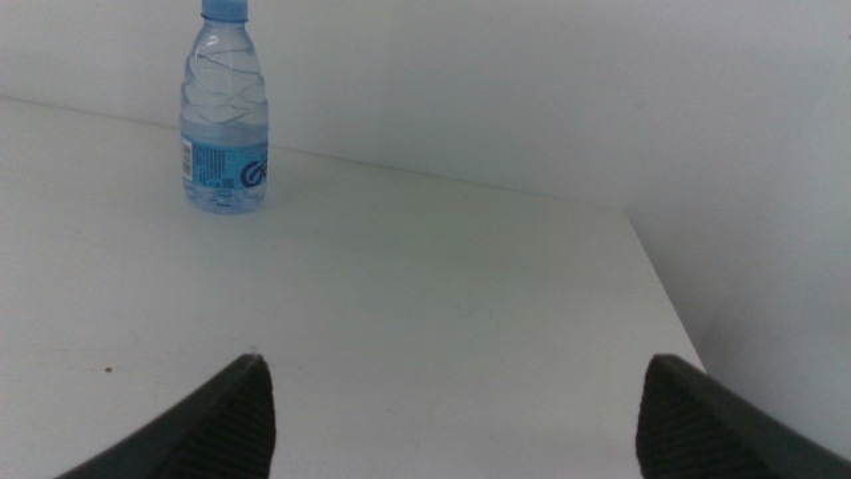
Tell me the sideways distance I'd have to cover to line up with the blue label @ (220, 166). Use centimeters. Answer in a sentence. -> The sideways correction needed to align the end effector with the blue label @ (220, 166) is 17.1 cm left.
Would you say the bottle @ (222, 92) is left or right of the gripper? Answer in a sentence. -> Aligning the TCP with the bottle @ (222, 92) requires a shift to the left.
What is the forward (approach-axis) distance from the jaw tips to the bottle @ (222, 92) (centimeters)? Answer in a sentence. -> The forward offset of the bottle @ (222, 92) from the gripper's fingertips along the gripper's axis is 36.2 cm.
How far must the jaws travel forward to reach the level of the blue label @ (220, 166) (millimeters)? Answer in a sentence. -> To be level with the blue label @ (220, 166), the gripper must still advance 368 mm.
